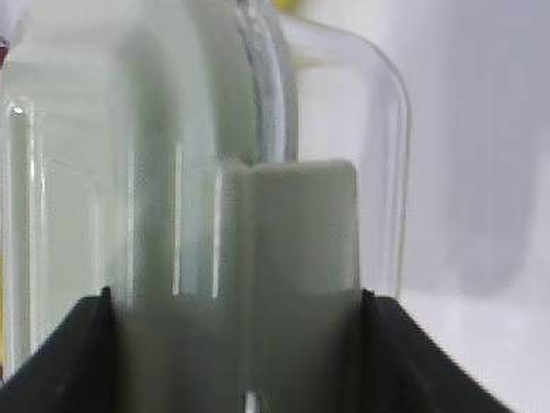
Q1. How far into the scene is the lunch box at (211, 205), counting from the camera? Answer in a sentence.
A1. From the look of it, the lunch box at (211, 205) is 9.8 centimeters from the camera.

Q2. In this picture, how far from the camera is point (228, 328)? Answer in a sentence.
A2. The depth at point (228, 328) is 9.8 centimeters.

Q3. Which one is farther, camera-wise: point (89, 178) or point (463, 243)? Answer in a sentence.
A3. Looking at point (89, 178) and point (463, 243), the one further back is point (463, 243).

Q4. What is the depth value of point (275, 208)? Answer in a sentence.
A4. From the look of it, point (275, 208) is 9.7 centimeters from the camera.

Q5. camera to point (187, 398) distance pls
Answer in a sentence.
A5. Point (187, 398) appears at a camera distance of 10.4 centimeters.

Q6. Give me the depth of point (262, 259). Answer in a sentence.
A6. Point (262, 259) appears at a camera distance of 9.7 centimeters.

